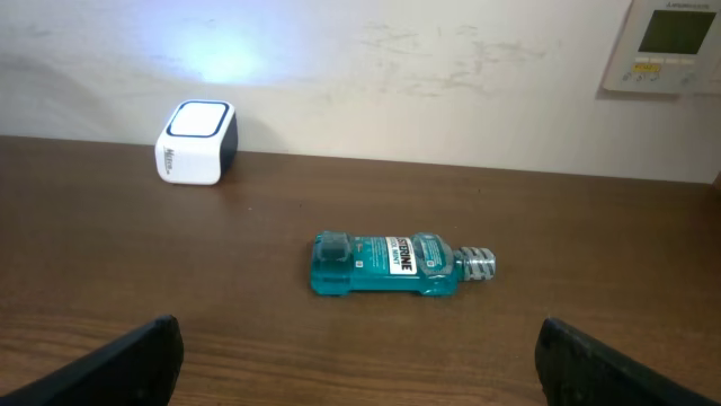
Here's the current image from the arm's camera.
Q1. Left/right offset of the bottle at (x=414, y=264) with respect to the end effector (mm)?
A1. right by 50 millimetres

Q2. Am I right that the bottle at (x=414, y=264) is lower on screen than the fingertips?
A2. no

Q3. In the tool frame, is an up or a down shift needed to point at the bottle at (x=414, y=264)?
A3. down

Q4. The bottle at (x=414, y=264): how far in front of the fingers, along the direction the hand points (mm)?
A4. approximately 208 millimetres

